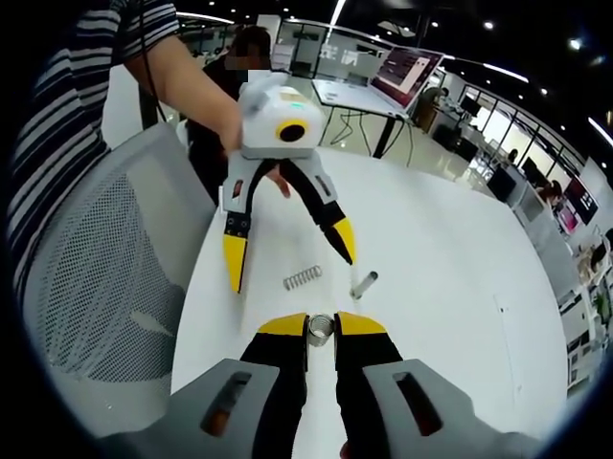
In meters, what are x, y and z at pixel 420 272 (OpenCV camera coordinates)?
(0.181, 0.079, 0.310)

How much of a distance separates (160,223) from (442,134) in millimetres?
5287

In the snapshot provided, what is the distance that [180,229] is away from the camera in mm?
244

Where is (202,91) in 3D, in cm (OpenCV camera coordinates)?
(-14.3, -17.2, 18.6)

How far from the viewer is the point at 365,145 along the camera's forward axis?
246.8 centimetres

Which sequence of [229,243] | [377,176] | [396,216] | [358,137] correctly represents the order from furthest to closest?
[358,137]
[377,176]
[396,216]
[229,243]

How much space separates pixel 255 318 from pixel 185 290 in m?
0.120

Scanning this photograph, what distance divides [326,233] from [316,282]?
8.6cm

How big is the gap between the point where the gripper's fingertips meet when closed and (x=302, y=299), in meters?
0.124

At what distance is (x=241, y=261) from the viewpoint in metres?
0.164

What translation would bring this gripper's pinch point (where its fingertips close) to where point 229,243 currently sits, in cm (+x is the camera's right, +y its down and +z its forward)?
(-7.8, -4.7, 3.8)

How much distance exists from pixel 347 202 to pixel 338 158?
18.1 centimetres

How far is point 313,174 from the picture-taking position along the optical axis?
0.214 meters

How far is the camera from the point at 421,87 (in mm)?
406

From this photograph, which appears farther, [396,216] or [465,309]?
[396,216]

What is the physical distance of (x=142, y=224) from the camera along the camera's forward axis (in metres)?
0.178

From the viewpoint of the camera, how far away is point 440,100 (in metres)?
3.479

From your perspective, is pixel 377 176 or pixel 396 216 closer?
pixel 396 216

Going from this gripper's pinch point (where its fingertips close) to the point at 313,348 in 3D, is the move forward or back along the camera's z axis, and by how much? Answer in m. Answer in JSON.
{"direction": "forward", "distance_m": 0.078}

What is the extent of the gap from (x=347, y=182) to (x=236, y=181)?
31.3cm

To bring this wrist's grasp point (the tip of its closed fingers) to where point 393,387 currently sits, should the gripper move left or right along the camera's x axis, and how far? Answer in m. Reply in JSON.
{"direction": "right", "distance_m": 0.019}

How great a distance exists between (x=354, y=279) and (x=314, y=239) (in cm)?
8.8

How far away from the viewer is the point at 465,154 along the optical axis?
12.062 feet

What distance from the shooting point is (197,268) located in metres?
0.239

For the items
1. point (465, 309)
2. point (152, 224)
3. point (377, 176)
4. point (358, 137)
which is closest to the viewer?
point (152, 224)

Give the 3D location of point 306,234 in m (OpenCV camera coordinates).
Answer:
(-0.013, 0.013, 0.319)

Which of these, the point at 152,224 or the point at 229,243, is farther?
the point at 152,224
